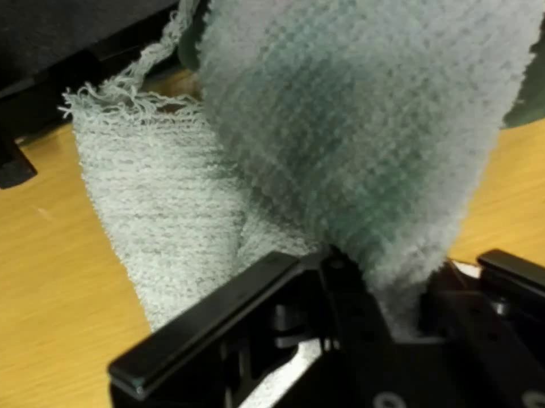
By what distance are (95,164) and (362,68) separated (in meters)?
0.119

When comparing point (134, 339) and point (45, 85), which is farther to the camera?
point (134, 339)

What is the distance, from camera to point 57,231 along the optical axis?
21.2 cm

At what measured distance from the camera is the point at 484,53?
113 mm

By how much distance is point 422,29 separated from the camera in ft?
0.383

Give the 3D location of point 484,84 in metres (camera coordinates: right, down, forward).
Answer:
(0.059, -0.034, 0.113)

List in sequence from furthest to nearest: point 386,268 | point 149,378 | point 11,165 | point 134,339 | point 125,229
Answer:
point 134,339, point 125,229, point 11,165, point 386,268, point 149,378

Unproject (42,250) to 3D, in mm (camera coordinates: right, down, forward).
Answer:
(-117, 24, 218)

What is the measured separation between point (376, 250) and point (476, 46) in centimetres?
6.4

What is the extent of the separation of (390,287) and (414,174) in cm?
3.4

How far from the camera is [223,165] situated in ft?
0.578

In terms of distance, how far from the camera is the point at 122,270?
224mm

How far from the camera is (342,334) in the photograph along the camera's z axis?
87mm

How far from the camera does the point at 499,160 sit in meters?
0.187

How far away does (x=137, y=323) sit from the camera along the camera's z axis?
244 mm

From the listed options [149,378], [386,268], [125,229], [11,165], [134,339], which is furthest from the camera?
[134,339]

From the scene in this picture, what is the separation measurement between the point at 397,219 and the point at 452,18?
0.059 m

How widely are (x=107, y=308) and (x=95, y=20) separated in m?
0.151

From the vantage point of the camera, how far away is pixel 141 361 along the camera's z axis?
0.284ft

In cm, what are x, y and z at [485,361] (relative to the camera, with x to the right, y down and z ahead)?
(4.1, 3.0, 7.7)

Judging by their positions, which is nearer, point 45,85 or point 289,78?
point 289,78

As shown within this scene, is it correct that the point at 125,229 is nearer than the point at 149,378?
No

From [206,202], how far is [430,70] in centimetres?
10.5
